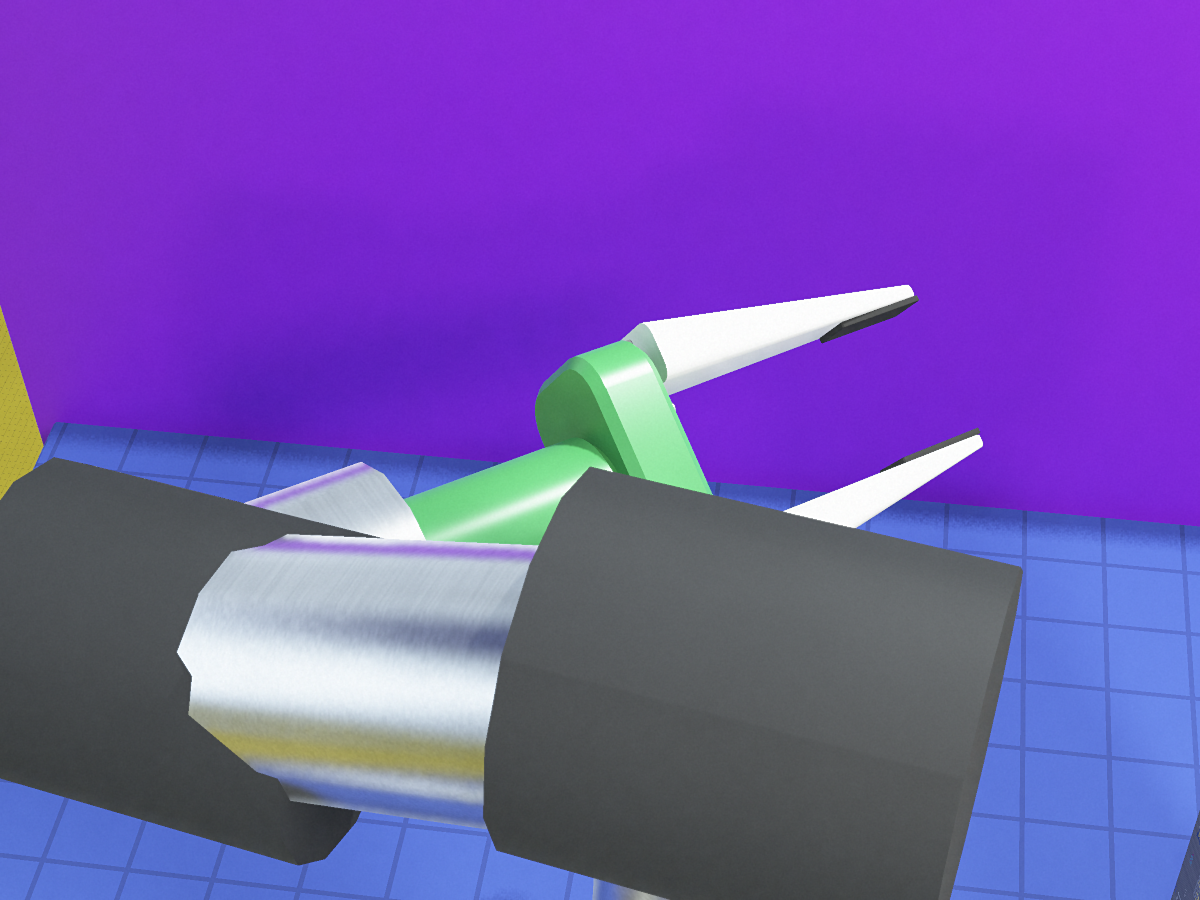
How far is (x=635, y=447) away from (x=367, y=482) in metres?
0.088

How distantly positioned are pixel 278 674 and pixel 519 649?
0.103m

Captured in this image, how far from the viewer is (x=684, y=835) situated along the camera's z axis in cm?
47.1

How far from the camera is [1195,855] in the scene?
2.690 feet

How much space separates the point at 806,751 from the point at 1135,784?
0.561 metres

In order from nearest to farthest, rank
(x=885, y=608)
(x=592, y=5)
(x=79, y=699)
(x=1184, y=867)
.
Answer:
(x=885, y=608) < (x=79, y=699) < (x=1184, y=867) < (x=592, y=5)

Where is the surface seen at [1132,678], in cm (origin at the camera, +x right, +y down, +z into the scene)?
(25.9, 11.1, 101.4)

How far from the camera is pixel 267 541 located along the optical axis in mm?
591

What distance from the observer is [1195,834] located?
81.8 cm

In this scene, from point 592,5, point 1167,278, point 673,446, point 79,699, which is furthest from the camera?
point 1167,278

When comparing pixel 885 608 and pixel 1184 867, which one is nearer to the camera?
pixel 885 608

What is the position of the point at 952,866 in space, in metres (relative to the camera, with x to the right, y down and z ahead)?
(0.083, 0.098, 0.492)

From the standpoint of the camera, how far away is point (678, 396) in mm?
1068

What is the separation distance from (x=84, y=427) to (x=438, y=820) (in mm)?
660

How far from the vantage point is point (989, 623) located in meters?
0.464

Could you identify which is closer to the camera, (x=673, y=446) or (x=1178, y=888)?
(x=673, y=446)

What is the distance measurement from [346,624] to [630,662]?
0.341 ft

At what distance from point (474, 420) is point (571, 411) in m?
0.423

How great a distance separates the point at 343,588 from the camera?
551mm

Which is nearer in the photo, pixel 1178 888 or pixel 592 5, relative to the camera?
pixel 1178 888

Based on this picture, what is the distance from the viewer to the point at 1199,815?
2.660ft

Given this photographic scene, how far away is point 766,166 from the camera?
0.954 m

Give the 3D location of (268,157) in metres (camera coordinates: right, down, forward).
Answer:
(-0.158, -0.140, 0.994)
